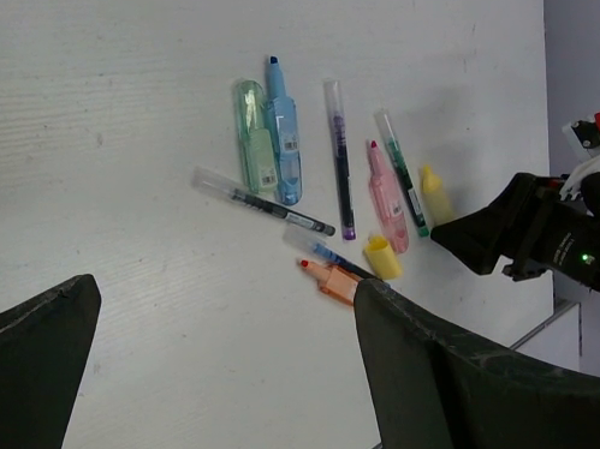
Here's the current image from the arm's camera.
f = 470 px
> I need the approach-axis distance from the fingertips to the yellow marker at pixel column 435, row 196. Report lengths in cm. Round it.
Something like 27 centimetres.
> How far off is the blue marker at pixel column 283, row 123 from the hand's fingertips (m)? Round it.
That's about 0.25 metres.
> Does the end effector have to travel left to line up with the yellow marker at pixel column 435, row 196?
No
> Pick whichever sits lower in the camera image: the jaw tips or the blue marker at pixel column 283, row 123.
The jaw tips are lower in the camera image.
